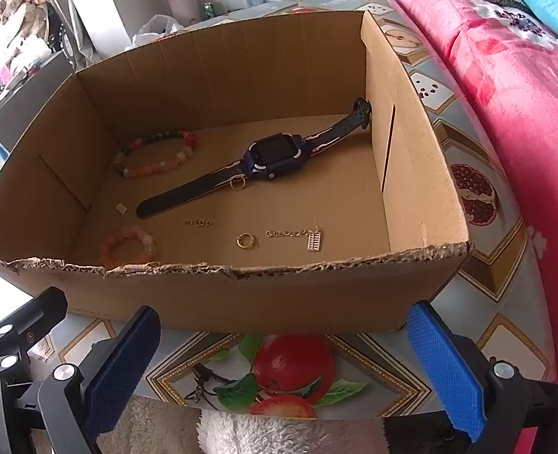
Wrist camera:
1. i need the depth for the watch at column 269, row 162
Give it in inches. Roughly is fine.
The camera is 10 in from the watch at column 269, row 162.
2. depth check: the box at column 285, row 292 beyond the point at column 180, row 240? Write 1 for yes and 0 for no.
0
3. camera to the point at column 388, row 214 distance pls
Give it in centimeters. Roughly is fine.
About 21 cm from the camera.
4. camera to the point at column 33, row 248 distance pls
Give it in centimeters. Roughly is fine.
It's roughly 21 cm from the lens.
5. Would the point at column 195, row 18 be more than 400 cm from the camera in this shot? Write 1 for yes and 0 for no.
0
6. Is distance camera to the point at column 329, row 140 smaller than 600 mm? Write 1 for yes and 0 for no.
1
